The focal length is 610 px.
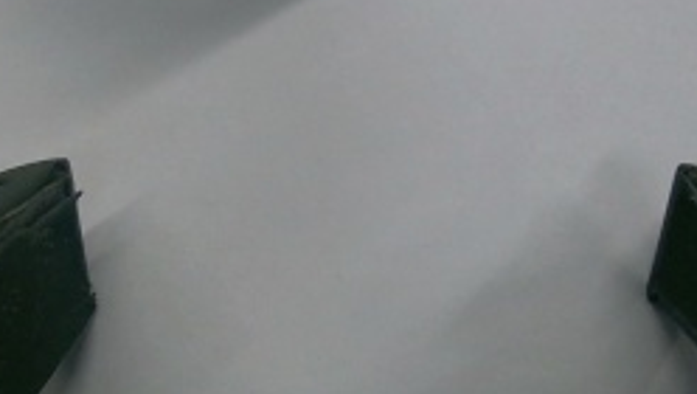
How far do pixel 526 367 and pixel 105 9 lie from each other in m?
0.100

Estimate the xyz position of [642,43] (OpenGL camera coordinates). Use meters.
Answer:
(0.057, 0.030, -0.121)

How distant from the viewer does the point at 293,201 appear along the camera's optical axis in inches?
4.06

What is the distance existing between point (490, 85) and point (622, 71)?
0.086 ft

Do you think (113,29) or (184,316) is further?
(113,29)

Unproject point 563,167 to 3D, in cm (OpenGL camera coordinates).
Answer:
(3.8, 0.5, -10.9)

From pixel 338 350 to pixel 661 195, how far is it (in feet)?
0.205

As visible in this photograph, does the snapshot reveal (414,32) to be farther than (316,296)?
Yes

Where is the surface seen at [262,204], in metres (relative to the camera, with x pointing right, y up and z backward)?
(-0.015, -0.001, -0.103)

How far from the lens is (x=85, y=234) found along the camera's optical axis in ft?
0.323

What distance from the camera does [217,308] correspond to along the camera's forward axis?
0.312 ft

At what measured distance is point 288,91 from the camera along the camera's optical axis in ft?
0.368

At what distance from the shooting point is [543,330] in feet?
0.316

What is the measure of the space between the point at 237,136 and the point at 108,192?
2.4 cm

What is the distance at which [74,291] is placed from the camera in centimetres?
8.2

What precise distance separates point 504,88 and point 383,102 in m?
0.023

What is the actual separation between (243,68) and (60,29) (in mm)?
37

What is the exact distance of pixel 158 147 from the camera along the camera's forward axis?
0.106 m

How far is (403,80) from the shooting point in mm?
114

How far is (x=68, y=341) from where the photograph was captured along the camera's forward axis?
0.269 feet
